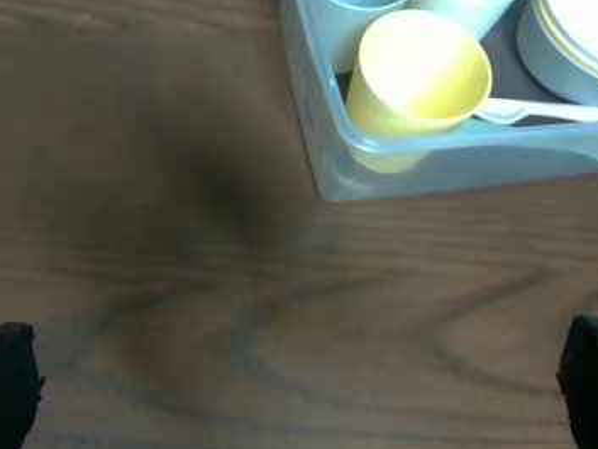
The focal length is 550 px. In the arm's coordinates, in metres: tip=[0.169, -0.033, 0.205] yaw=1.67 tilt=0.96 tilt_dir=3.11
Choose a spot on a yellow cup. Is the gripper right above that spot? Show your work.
Yellow cup: pixel (422, 75)
Spot straight below the gripper: (213, 414)
Gap right in the picture ≈ 0.112 m
Gap up in the picture ≈ 0.188 m
Picture right, in the arm's axes = (cos(yaw), sin(yaw)) = (cos(1.67), sin(1.67)) = (-0.099, 0.995)
Picture up, in the arm's axes = (-sin(yaw), cos(yaw)) = (-0.995, -0.099)
Move = gap right × picture right + gap up × picture up = 0.112 × (-0.099, 0.995) + 0.188 × (-0.995, -0.099) = (-0.198, 0.093) m
Goal = tip + move = (0.169, -0.033) + (-0.198, 0.093) = (-0.029, 0.060) m
Distance to move = √((-0.198)² + 0.093²) = 0.219 m
Lined up (within 0.02 m)? 0.219 ≥ 0.02, so no
